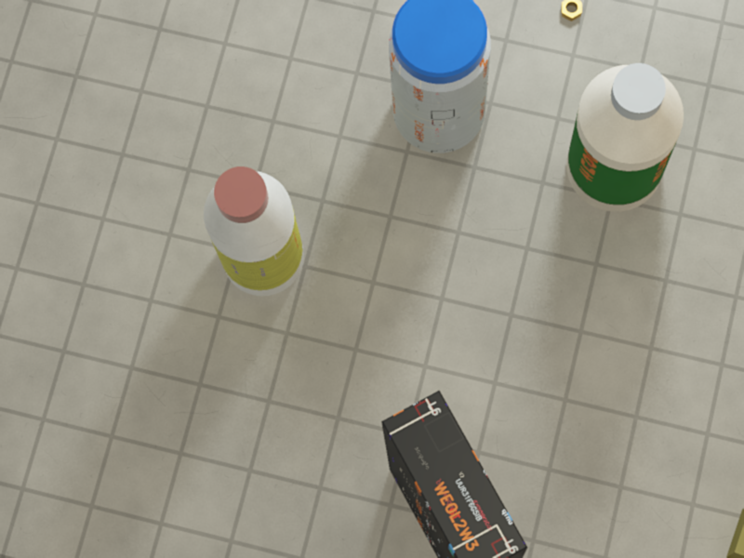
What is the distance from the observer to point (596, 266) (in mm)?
1140

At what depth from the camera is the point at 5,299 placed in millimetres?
1148

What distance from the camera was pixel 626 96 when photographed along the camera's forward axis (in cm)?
101.6

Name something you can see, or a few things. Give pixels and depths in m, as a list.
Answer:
- jar [439, 73]: 1.028 m
- bottle [623, 137]: 1.039 m

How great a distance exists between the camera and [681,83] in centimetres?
116.8

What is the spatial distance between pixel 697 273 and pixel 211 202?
31.8cm

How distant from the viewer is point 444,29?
1035 mm

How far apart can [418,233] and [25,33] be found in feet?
0.976

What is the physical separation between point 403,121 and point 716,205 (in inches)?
8.24

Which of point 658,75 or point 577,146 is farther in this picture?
point 577,146

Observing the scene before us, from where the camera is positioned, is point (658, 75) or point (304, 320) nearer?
point (658, 75)

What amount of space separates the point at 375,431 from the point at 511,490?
3.62 inches

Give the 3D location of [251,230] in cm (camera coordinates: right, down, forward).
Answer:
(-7.0, -2.8, 103.0)

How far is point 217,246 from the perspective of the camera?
3.470 feet

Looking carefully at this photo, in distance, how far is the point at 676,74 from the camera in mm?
1170

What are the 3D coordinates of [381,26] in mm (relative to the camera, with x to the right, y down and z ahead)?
(6, -168, 1185)

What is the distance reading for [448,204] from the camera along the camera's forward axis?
115.3cm

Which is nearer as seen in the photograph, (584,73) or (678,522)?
(678,522)
